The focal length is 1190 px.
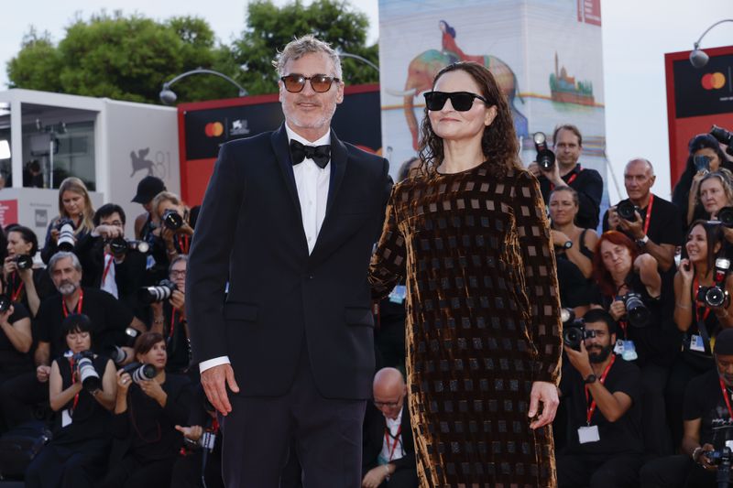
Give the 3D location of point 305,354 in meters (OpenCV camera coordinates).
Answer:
(-0.19, 0.35, 3.70)

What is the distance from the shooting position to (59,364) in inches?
327

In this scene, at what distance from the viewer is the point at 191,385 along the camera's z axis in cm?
798

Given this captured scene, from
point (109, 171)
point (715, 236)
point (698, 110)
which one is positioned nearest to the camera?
point (715, 236)

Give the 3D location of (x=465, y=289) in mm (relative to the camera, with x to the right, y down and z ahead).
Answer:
(283, 131, 3383)

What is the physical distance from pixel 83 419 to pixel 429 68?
23.7ft

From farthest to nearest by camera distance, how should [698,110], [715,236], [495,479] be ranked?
[698,110]
[715,236]
[495,479]

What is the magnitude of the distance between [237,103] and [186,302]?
15.9 meters

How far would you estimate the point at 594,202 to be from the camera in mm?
8031

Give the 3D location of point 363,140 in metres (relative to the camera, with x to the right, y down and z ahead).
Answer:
(-0.05, -1.55, 17.73)

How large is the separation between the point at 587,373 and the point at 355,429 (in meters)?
3.53

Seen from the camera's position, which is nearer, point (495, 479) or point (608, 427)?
point (495, 479)

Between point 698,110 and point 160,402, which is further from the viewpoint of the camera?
point 698,110

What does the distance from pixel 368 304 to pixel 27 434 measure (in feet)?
17.7

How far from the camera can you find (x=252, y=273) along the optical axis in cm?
371

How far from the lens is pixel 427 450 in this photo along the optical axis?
3.44 meters

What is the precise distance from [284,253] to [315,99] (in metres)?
0.52

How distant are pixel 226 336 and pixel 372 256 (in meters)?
0.52

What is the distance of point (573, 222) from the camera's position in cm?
781

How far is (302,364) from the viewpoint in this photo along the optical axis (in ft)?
12.1

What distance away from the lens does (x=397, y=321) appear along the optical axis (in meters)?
8.09

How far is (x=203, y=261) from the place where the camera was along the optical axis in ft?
12.1
